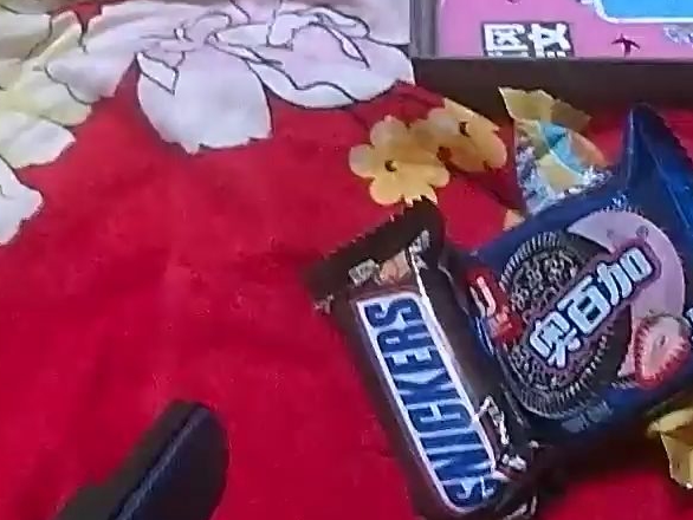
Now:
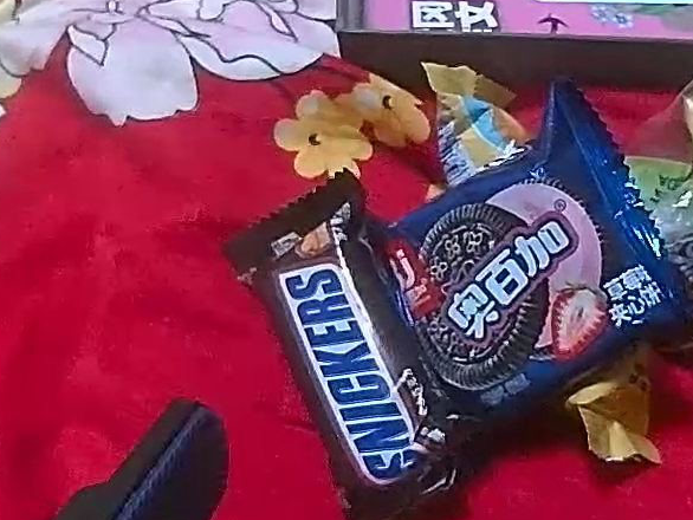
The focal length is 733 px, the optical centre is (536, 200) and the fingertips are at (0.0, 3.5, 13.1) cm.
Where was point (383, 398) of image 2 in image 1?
[464, 427]
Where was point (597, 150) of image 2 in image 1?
[678, 176]
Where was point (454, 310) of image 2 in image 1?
[536, 338]
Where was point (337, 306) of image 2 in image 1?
[417, 335]
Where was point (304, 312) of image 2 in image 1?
[384, 341]
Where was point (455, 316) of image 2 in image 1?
[537, 344]
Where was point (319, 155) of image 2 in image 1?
[396, 182]
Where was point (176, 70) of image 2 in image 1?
[248, 97]
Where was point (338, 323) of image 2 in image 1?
[419, 352]
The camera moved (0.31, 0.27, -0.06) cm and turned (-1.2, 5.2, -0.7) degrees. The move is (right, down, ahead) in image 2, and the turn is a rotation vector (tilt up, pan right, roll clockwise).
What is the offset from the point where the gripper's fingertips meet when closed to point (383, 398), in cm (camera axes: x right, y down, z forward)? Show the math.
Same point in image 1: (464, 427)
Lens distortion: small
Without the rotation = (464, 427) rotated by (1.2, -5.2, 0.7) degrees = (394, 412)
Shift in y = 412 - 398 = 14 px
Pixels from centre = 412 - 200 = 212 px
Depth = (focal length × move down - pixels from centre × move ahead) / shift = (733 × 0.27 - 212 × (-0.06)) / 14 = (197.91 - (-12.72)) / 14 = 210.63 / 14 = 15.0 cm
Right of the camera ≈ -3.3 cm
Down from the camera ≈ 4.3 cm
Offset = (right, down, depth) - fingertips = (-3.3, 4.3, 15.0) - (0.0, 3.5, 13.1) = (-3.3, 0.8, 1.9) cm
Between the fingers? no
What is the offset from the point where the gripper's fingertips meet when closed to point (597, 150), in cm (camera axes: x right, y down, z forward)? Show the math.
Same point in image 1: (678, 176)
Lens distortion: too large to triangulate
Depth ≈ 16.4 cm
Right of the camera = (x - centre x) × depth / focal length = (597 - 536) × 16.4 / 733 = 1.4 cm
Down from the camera = (y - centre y) × depth / focal length = (150 - 200) × 16.4 / 733 = -1.1 cm
Offset = (right, down, depth) - fingertips = (1.4, -1.1, 16.4) - (0.0, 3.5, 13.1) = (1.4, -4.6, 3.3) cm
Between the fingers? no
